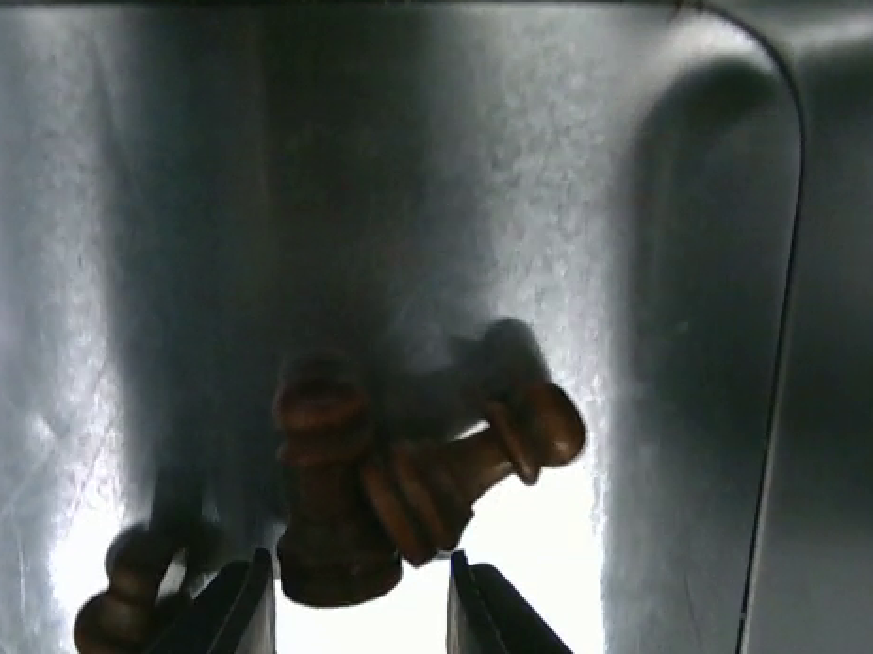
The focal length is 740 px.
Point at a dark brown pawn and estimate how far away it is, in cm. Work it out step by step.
Pixel: (425, 487)
Endpoints: (380, 519), (580, 419)
Span in the image = sqrt((580 - 380)**2 + (519 - 419)**2) = 224 px
Real span ~ 2.9 cm
Depth = focal length * real span / span in the image = 740 * 2.9 / 224 = 9.6 cm
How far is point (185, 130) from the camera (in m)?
0.088
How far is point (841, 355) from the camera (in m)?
0.089
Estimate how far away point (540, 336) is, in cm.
9.8
